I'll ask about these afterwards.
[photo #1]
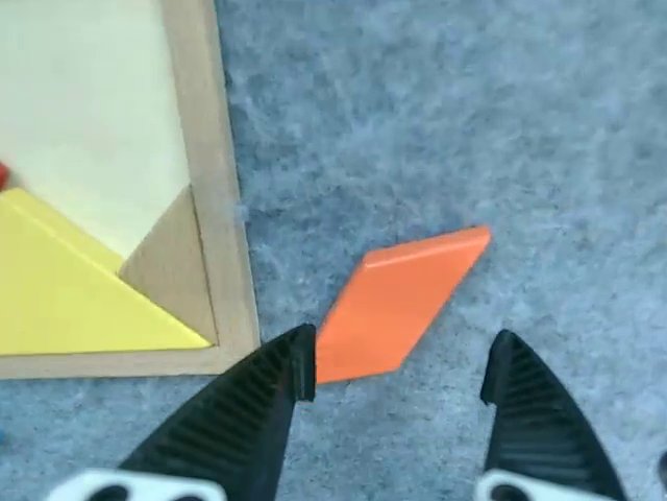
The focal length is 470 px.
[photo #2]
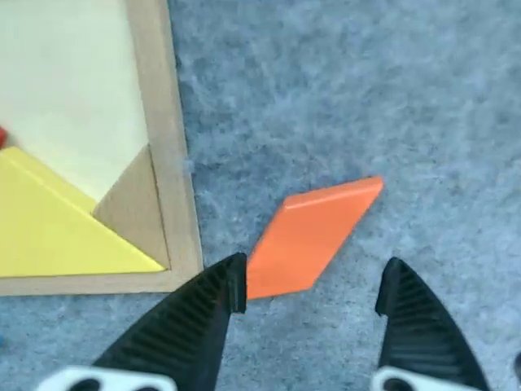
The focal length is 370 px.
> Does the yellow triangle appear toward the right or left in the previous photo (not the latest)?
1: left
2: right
1
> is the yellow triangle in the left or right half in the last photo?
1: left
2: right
1
